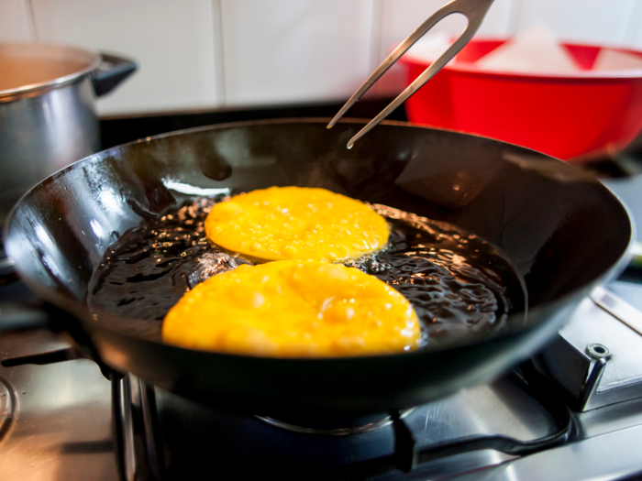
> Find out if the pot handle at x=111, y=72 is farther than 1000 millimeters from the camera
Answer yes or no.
no
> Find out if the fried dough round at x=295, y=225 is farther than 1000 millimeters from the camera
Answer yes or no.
no
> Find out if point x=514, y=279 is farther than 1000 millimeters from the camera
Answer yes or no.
no
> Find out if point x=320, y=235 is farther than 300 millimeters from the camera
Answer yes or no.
yes
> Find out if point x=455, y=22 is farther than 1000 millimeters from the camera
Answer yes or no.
no
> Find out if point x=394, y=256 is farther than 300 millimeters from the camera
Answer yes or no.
yes
